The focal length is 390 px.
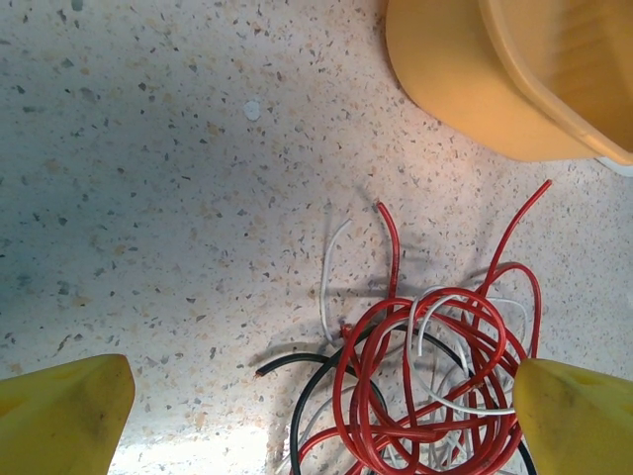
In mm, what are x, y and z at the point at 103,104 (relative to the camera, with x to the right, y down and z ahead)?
(-69, -43, 124)

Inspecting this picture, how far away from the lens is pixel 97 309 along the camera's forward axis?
0.123m

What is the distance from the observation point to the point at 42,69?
11.5 centimetres

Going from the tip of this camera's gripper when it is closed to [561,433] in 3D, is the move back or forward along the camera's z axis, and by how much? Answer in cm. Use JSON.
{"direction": "back", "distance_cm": 1.7}

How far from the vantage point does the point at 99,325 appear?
12.3 cm

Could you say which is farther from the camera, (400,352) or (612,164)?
(612,164)

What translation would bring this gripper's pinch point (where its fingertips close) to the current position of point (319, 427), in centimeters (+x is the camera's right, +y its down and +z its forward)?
(0.0, 4.9, 7.5)

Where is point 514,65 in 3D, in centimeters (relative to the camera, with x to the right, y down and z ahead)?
(6.9, -6.0, 13.3)

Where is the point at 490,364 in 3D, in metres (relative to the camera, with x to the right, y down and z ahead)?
(0.075, 0.055, 0.165)

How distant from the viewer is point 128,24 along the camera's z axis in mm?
127

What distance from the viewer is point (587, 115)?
0.756 feet

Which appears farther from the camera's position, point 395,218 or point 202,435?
point 395,218

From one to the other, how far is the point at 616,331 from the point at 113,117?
406mm

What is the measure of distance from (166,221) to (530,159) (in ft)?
0.642

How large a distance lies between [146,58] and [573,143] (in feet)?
0.593

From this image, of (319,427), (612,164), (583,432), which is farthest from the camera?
(612,164)

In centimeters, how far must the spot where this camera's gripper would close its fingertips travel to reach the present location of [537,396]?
4.8

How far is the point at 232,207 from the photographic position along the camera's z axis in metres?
0.147

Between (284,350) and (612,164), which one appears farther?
(612,164)

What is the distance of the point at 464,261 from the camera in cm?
22.1

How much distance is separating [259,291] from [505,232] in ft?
0.509

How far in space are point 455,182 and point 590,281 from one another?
0.181 meters

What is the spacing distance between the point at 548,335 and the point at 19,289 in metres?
0.304

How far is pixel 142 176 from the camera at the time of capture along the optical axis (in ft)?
0.427

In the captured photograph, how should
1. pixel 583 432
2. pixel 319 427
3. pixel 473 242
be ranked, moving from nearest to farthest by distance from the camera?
pixel 583 432
pixel 319 427
pixel 473 242

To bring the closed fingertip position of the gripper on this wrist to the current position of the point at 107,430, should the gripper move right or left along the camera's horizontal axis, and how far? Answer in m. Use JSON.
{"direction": "left", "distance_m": 0.047}

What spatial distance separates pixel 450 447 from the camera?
0.643 feet
